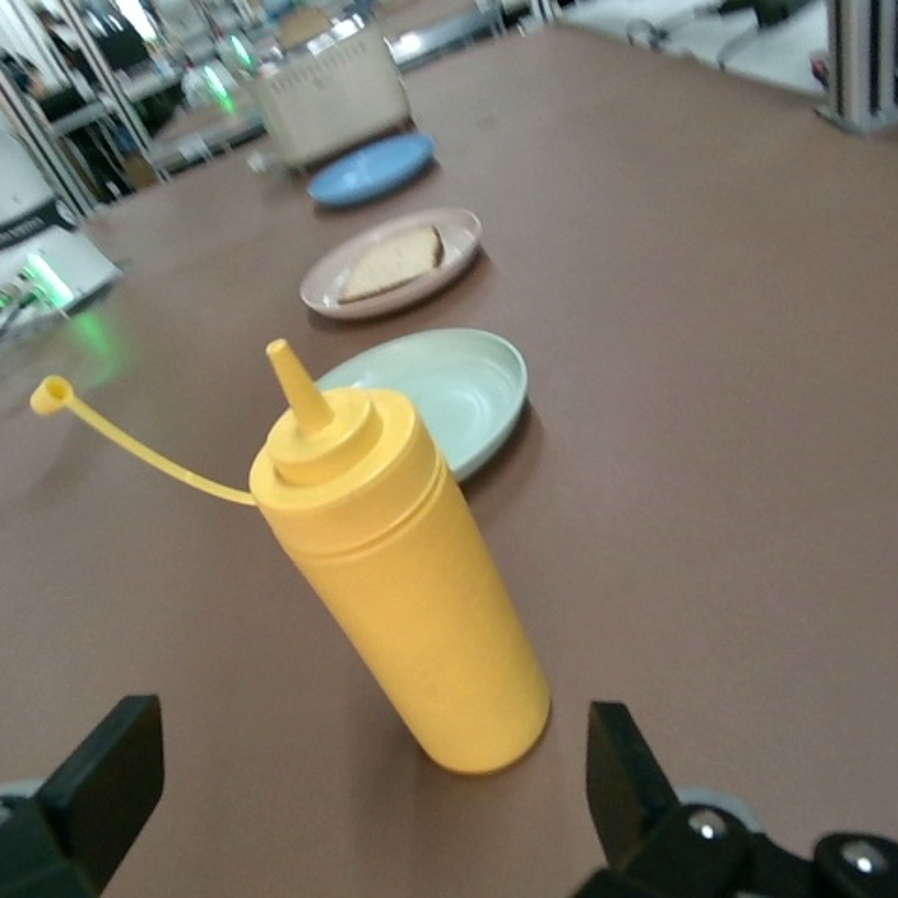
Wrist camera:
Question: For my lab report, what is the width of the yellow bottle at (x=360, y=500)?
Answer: roughly 2.3 inches

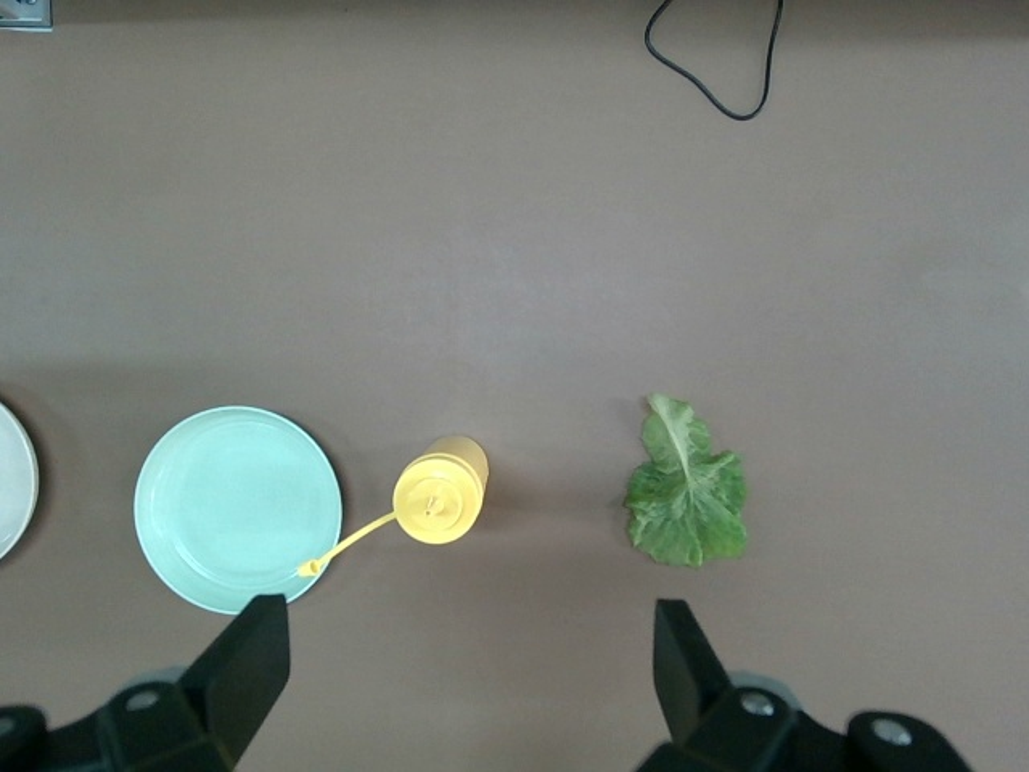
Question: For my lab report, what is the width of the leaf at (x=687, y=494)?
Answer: roughly 4.2 inches

